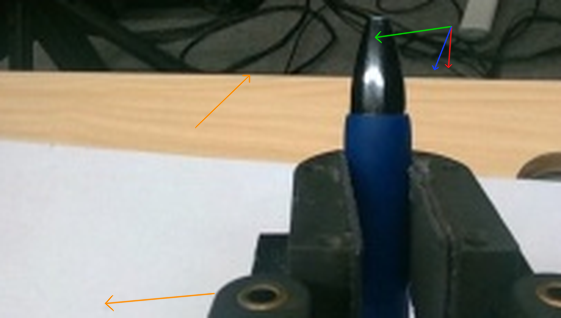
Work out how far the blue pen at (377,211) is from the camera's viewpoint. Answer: Approximately 3.8 inches.
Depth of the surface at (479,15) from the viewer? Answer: Close to 54.6 inches.
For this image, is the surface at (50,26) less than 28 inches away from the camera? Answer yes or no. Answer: No
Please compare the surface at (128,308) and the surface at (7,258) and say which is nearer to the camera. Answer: The surface at (128,308), it seems.
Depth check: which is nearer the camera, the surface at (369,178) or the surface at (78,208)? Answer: Pretty sure it's the surface at (369,178).
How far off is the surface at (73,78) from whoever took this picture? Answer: Roughly 21.4 inches from the viewpoint.
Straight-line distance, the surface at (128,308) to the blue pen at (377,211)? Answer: About 10.5 inches apart.
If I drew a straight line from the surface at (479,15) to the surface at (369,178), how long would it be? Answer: That's roughly 55.6 inches.
